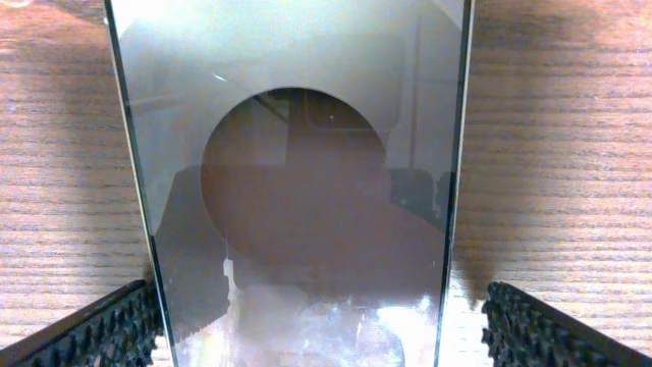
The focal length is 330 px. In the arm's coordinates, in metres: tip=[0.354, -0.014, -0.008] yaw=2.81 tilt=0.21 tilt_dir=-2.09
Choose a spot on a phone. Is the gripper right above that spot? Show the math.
Phone: pixel (292, 97)
Going straight down, the gripper lands at: (325, 301)
Gap right in the picture ≈ -0.008 m
Gap up in the picture ≈ 0.057 m
Picture right, in the arm's axes = (cos(yaw), sin(yaw)) = (cos(2.81), sin(2.81)) = (-0.946, 0.326)
Picture up, in the arm's axes = (-sin(yaw), cos(yaw)) = (-0.326, -0.946)
Move = gap right * picture right + gap up * picture up = -0.008 * (-0.946, 0.326) + 0.057 * (-0.326, -0.946) = (-0.011, -0.057) m
Goal = tip + move = (0.354, -0.014) + (-0.011, -0.057) = (0.343, -0.071) m
Length of the move = sqrt((-0.011)^2 + (-0.057)^2) = 0.058 m
Lined up (within 0.02 m)? 0.058 >= 0.02, so no
